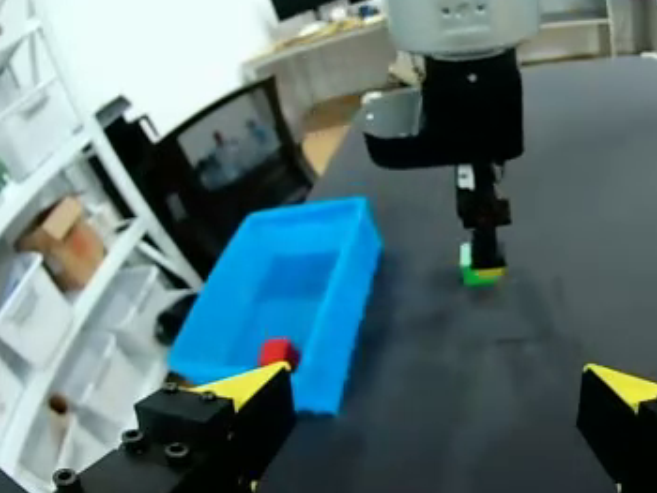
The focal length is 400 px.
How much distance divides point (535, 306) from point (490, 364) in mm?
72

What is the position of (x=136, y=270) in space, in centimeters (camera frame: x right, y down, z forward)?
(-81.5, 10.7, 151.9)

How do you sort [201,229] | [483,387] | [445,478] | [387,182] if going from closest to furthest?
[445,478] → [483,387] → [387,182] → [201,229]

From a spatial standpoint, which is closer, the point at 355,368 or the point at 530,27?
the point at 530,27

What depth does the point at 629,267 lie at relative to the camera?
0.962 ft

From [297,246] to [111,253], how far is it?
3.602 feet

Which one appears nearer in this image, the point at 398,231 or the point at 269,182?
the point at 398,231

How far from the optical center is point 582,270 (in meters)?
0.319

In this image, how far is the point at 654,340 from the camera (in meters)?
0.233

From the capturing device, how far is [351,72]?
3053 mm

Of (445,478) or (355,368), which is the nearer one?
(445,478)

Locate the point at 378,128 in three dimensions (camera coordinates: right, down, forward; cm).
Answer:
(3.3, -8.2, 26.7)

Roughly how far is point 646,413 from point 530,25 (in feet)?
0.652

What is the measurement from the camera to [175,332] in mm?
1418

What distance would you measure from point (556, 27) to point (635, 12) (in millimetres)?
660

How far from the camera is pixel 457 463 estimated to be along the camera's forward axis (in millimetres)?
248

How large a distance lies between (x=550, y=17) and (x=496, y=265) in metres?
2.806

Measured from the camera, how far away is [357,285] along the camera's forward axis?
0.397 meters

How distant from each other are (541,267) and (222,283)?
13.59 inches

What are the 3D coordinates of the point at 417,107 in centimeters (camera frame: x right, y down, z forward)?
(6.1, -10.0, 26.7)

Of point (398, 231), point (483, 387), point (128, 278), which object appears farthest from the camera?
point (128, 278)

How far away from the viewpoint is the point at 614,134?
17.59 inches

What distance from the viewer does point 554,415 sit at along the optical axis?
239mm
